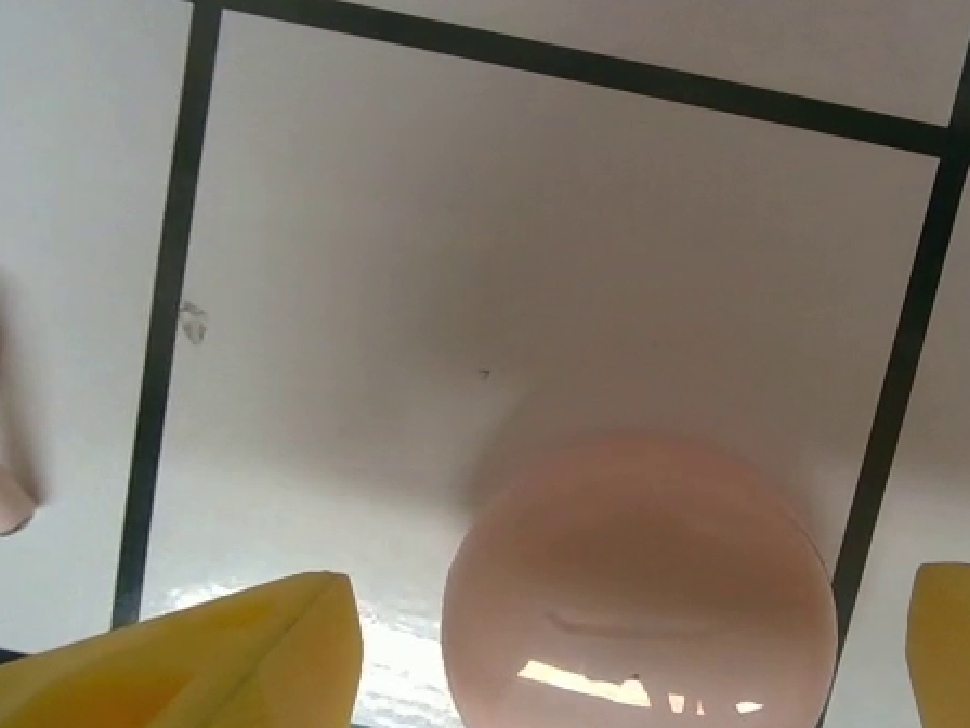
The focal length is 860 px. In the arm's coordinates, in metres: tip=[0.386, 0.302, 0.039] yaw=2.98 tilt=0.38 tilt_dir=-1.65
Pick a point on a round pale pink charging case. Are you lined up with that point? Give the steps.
Round pale pink charging case: pixel (639, 618)
Spot straight below the gripper: (632, 589)
Error right in the image ≈ 0.001 m
Error up in the image ≈ -0.003 m
Image right, in the arm's axes = (cos(yaw), sin(yaw)) = (cos(2.98), sin(2.98)) = (-0.987, 0.161)
Image up, in the arm's axes = (-sin(yaw), cos(yaw)) = (-0.161, -0.987)
Move = error right × image right + error up × image up = 0.001 × (-0.987, 0.161) + (-0.003) × (-0.161, -0.987) = (-0.001, 0.003) m
Goal = tip + move = (0.386, 0.302) + (-0.001, 0.003) = (0.385, 0.305) m
Distance to move = √((-0.001)² + 0.003²) = 0.003 m
Lined up (within 0.02 m)? 0.003 < 0.02, so yes
